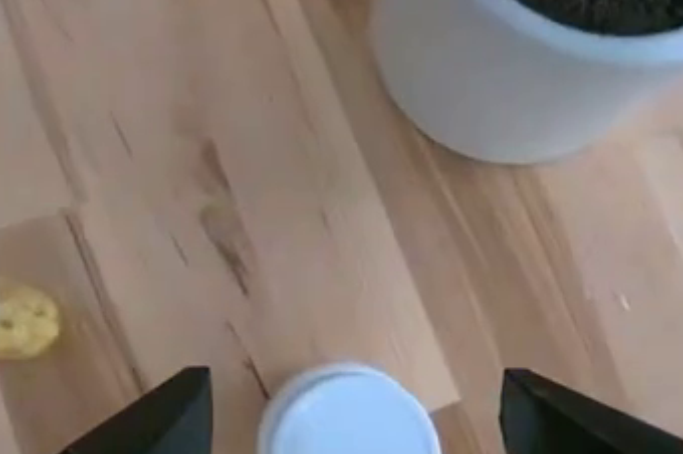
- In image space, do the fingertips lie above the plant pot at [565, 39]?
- no
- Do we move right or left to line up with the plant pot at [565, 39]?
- right
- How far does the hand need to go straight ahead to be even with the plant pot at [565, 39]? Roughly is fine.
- 6 centimeters
